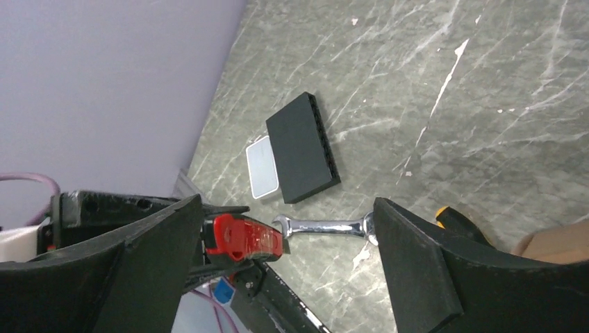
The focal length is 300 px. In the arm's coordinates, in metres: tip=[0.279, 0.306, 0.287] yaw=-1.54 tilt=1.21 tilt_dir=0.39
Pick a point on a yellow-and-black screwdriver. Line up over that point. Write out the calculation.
Yellow-and-black screwdriver: pixel (453, 221)
Spot straight below the gripper: (448, 216)
Error right in the picture ≈ 0.005 m
Error up in the picture ≈ -0.006 m
Picture right, in the arm's axes = (cos(yaw), sin(yaw)) = (cos(-1.54), sin(-1.54)) = (0.031, -1.000)
Picture up, in the arm's axes = (-sin(yaw), cos(yaw)) = (1.000, 0.031)
Move = error right × picture right + error up × picture up = 0.005 × (0.031, -1.000) + (-0.006) × (1.000, 0.031) = (-0.006, -0.005) m
Goal = tip + move = (0.279, 0.306) + (-0.006, -0.005) = (0.273, 0.301) m
Length of the move = √((-0.006)² + (-0.005)²) = 0.008 m
Lined up before the move (within 0.02 m)? 0.008 < 0.02, so yes
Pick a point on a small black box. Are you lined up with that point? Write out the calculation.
Small black box: pixel (303, 156)
Spot straight below the gripper: (448, 216)
Error right in the picture ≈ -0.206 m
Error up in the picture ≈ 0.097 m
Picture right, in the arm's axes = (cos(yaw), sin(yaw)) = (cos(-1.54), sin(-1.54)) = (0.031, -1.000)
Picture up, in the arm's axes = (-sin(yaw), cos(yaw)) = (1.000, 0.031)
Move = error right × picture right + error up × picture up = -0.206 × (0.031, -1.000) + 0.097 × (1.000, 0.031) = (0.091, 0.209) m
Goal = tip + move = (0.279, 0.306) + (0.091, 0.209) = (0.370, 0.515) m
Length of the move = √(0.091² + 0.209²) = 0.228 m
Lined up (within 0.02 m)? 0.228 ≥ 0.02, so no
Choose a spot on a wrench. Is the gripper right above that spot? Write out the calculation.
Wrench: pixel (358, 228)
Spot straight below the gripper: (448, 216)
Error right in the picture ≈ -0.125 m
Error up in the picture ≈ -0.014 m
Picture right, in the arm's axes = (cos(yaw), sin(yaw)) = (cos(-1.54), sin(-1.54)) = (0.031, -1.000)
Picture up, in the arm's axes = (-sin(yaw), cos(yaw)) = (1.000, 0.031)
Move = error right × picture right + error up × picture up = -0.125 × (0.031, -1.000) + (-0.014) × (1.000, 0.031) = (-0.018, 0.125) m
Goal = tip + move = (0.279, 0.306) + (-0.018, 0.125) = (0.261, 0.431) m
Length of the move = √((-0.018)² + 0.125²) = 0.126 m
Lined up (within 0.02 m)? 0.126 ≥ 0.02, so no
